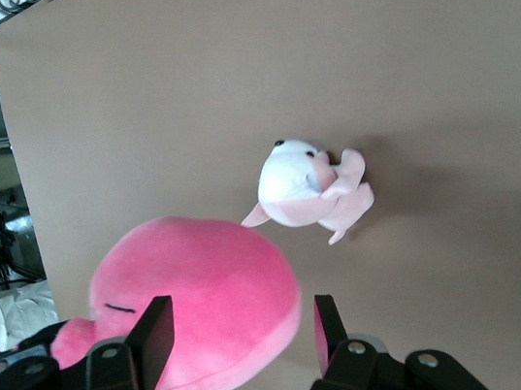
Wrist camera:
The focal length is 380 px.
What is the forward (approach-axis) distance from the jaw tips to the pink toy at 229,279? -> Approximately 105 mm
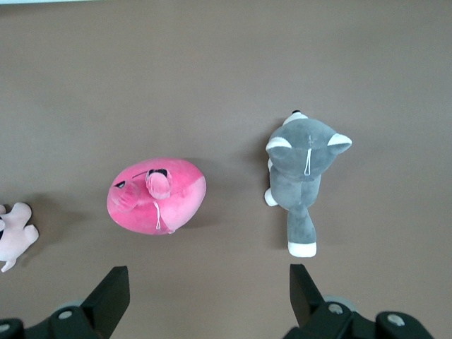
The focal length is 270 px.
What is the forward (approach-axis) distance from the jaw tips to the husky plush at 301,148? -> Approximately 290 mm
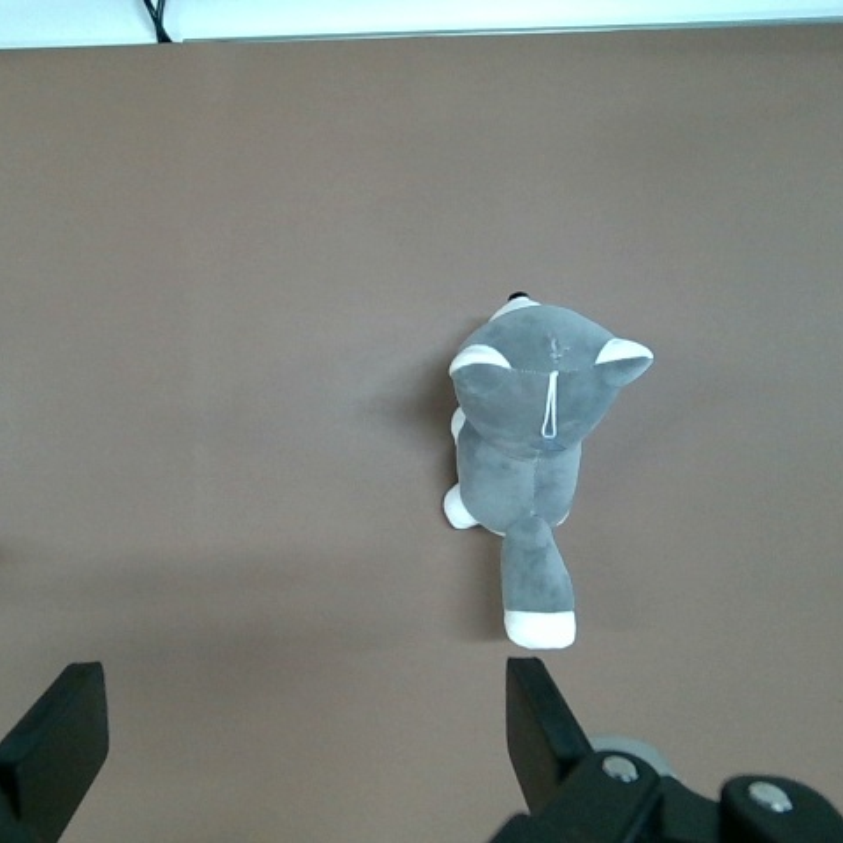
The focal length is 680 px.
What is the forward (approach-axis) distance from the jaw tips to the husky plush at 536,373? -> Approximately 309 mm
